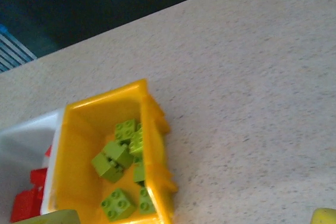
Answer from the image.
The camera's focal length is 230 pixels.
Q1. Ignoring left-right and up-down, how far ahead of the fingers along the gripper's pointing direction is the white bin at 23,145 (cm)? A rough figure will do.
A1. 24 cm

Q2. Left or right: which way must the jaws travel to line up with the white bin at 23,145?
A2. left

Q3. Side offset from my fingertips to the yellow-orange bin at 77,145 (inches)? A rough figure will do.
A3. left by 6 in

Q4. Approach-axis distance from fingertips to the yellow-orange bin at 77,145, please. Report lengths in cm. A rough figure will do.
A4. 19 cm

